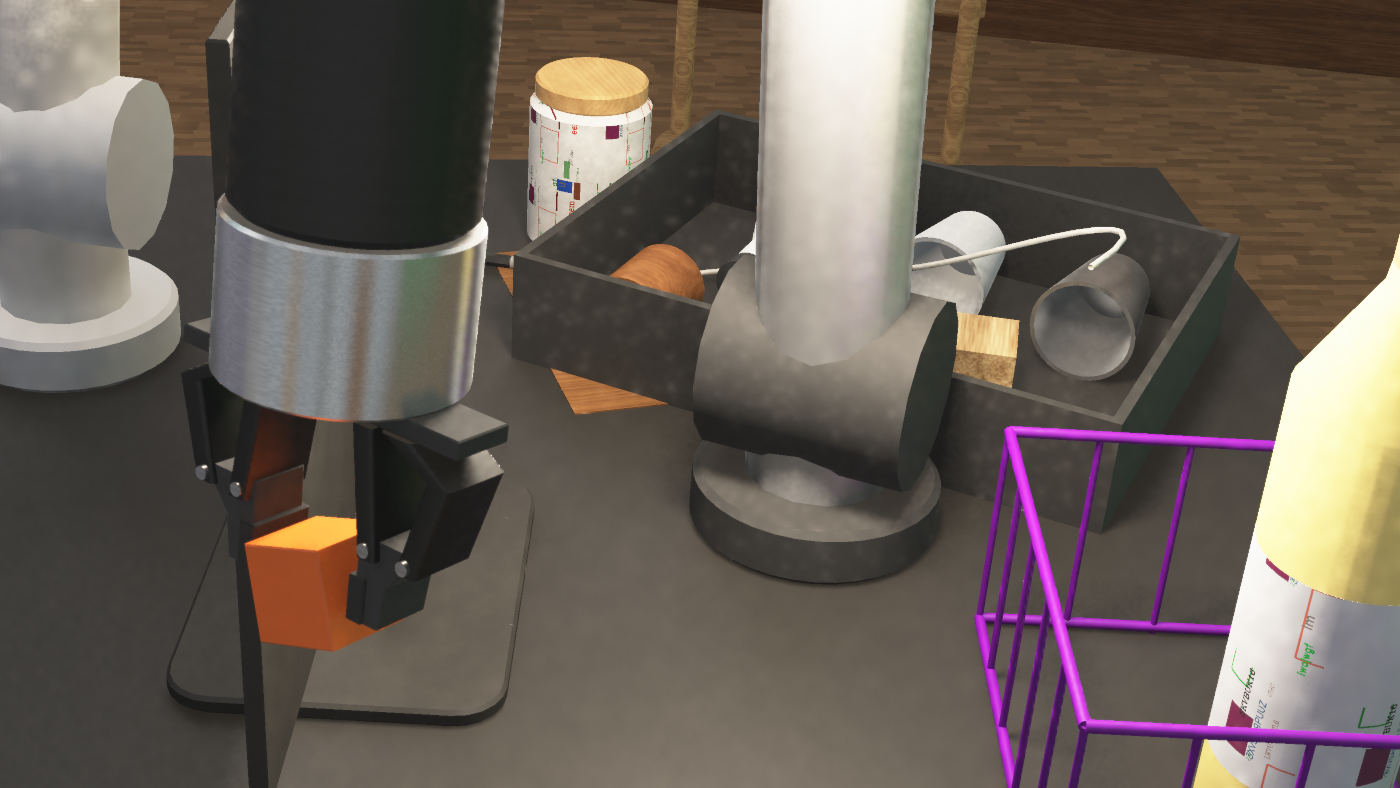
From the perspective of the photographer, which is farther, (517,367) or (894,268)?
(517,367)

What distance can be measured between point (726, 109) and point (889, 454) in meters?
3.155

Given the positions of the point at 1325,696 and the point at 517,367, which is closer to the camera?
the point at 1325,696

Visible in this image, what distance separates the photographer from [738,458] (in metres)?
1.173

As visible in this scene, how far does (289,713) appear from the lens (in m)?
0.858

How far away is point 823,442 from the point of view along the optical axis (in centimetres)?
109.9

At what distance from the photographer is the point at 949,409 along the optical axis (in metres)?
1.201

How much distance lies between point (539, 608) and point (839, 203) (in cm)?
27.2

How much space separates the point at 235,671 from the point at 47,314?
1.157 ft

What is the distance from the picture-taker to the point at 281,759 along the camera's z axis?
84.5 cm

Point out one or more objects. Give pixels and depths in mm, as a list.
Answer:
- jar (583, 134): 1407 mm
- block (306, 584): 600 mm

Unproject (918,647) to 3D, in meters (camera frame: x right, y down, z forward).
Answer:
(0.117, 0.135, 1.084)

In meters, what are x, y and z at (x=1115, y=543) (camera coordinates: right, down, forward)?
(0.242, 0.087, 1.185)

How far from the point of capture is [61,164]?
1.193 m

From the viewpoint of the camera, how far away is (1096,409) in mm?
1316

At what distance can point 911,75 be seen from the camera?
99.4cm

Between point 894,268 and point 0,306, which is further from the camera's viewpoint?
point 0,306

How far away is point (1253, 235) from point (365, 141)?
3462 millimetres
